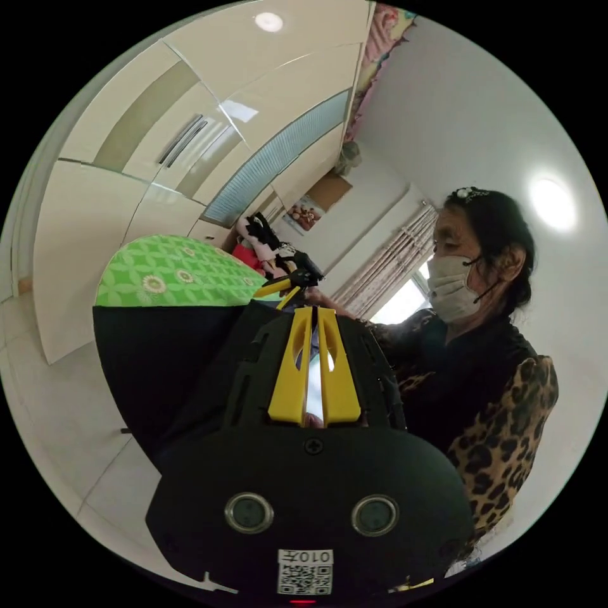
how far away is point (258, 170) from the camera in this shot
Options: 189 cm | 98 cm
98 cm
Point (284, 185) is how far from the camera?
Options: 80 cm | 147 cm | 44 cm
147 cm
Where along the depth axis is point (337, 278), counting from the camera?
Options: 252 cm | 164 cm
252 cm
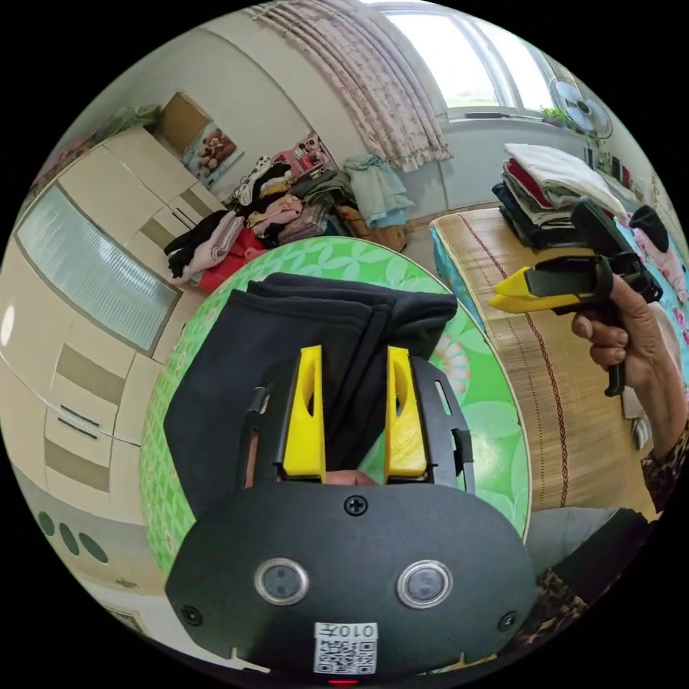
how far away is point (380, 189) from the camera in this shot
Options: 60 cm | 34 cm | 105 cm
105 cm
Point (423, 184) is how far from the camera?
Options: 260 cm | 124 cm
124 cm
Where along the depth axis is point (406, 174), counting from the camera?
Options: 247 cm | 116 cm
116 cm
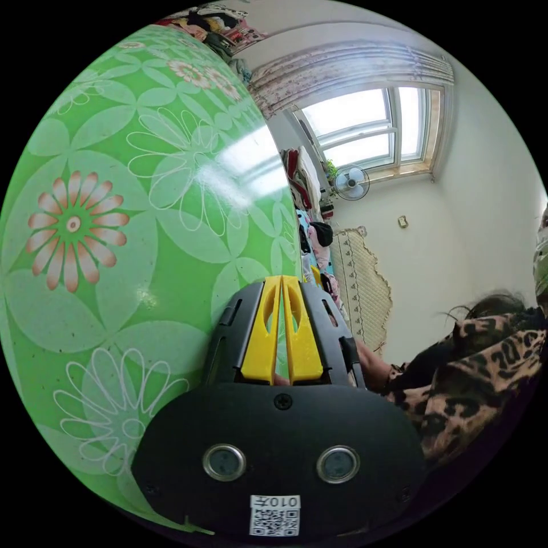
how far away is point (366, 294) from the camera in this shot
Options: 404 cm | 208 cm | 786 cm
208 cm
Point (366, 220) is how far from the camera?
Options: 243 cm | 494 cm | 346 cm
243 cm
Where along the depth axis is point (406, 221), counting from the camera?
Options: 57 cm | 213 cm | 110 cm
213 cm
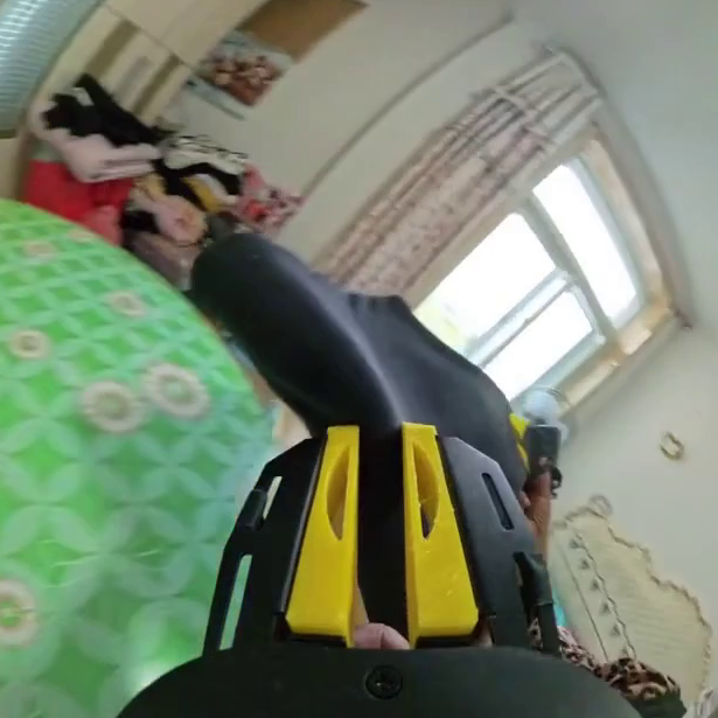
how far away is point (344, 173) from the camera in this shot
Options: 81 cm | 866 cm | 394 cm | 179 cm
179 cm
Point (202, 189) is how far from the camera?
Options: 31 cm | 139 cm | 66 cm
139 cm
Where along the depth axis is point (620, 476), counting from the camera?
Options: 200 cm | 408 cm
200 cm
